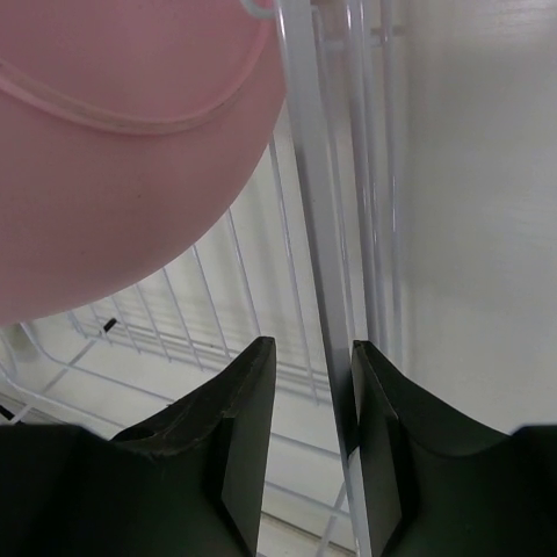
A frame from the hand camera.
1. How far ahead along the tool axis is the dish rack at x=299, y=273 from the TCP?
approximately 0.092 m
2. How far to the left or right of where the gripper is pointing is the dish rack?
0.006 m left
